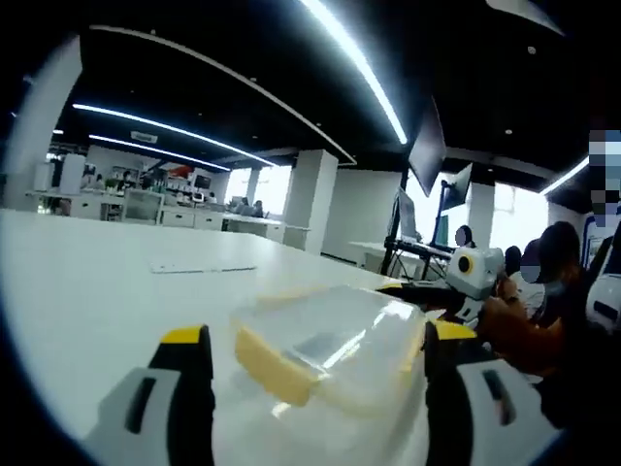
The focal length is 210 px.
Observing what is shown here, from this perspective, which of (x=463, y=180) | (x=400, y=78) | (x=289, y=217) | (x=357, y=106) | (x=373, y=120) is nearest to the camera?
(x=463, y=180)

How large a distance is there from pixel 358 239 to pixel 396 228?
427.4 cm

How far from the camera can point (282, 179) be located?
5.78 m

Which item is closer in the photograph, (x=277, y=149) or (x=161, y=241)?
(x=161, y=241)

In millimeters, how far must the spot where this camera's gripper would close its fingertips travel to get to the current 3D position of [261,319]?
44

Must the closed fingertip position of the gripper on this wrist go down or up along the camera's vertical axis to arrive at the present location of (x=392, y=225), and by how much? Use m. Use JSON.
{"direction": "up", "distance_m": 0.079}

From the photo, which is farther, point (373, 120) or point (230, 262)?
point (373, 120)

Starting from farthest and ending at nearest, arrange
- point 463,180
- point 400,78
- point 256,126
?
point 256,126
point 400,78
point 463,180

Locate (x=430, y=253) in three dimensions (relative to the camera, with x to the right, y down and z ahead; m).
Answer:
(0.471, 0.091, 0.737)

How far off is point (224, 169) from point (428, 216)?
646.5 centimetres

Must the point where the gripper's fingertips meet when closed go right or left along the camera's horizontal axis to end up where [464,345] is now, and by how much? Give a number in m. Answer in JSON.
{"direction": "right", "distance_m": 0.066}

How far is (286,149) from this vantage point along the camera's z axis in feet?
16.27

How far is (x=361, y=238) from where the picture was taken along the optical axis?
16.810 ft

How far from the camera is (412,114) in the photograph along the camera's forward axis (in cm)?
243.1

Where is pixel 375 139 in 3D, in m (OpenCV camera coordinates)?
(1.219, -1.869, 3.730)

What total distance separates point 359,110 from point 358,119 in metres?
0.32

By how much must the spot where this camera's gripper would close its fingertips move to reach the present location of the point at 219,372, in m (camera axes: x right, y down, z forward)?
(-0.091, 0.088, 0.025)

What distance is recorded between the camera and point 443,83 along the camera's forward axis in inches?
62.26

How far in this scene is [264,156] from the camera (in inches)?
219.38

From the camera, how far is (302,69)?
1989mm

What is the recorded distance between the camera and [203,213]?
91.20 inches

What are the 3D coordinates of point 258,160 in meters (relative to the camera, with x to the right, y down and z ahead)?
(-1.750, -2.198, 5.926)

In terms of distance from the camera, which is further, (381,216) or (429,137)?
(381,216)

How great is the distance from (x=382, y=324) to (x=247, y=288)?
302 millimetres

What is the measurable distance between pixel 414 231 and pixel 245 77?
268.6 cm

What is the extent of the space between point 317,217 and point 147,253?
433.3 centimetres

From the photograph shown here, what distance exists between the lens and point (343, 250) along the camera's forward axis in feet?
17.46
